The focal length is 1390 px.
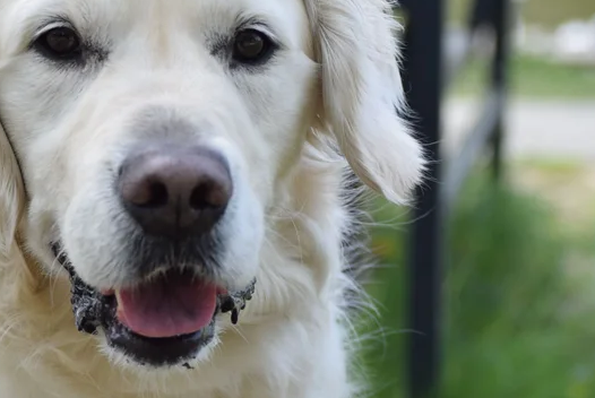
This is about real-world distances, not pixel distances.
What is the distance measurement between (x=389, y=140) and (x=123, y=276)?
55 cm

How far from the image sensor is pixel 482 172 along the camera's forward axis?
21.4 feet

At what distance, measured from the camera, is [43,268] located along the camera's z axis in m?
2.12

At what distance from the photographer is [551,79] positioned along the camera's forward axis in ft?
36.3

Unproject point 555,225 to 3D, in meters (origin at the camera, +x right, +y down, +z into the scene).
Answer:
(1.15, 0.12, 6.33)

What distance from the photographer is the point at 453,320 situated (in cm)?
498

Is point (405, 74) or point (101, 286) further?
point (405, 74)

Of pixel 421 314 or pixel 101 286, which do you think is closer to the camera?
pixel 101 286

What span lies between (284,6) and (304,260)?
41 centimetres

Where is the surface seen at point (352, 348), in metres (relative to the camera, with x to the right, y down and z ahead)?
(0.10, 0.29, 2.69)

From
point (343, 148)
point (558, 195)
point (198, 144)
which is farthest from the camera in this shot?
point (558, 195)

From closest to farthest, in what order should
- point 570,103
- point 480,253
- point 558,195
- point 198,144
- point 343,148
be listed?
point 198,144, point 343,148, point 480,253, point 558,195, point 570,103

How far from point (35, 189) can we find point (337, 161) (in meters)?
0.52

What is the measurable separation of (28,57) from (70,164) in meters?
0.20

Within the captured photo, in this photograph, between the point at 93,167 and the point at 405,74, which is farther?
the point at 405,74

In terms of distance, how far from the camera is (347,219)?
2454mm

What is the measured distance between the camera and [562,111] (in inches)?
373

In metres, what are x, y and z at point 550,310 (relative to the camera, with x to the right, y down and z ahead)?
(0.94, 0.41, 5.27)

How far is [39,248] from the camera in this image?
209 cm

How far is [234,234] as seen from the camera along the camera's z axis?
1904 millimetres

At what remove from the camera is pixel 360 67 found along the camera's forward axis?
7.31ft

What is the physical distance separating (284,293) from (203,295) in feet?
0.78

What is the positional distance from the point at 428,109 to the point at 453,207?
1.73 metres
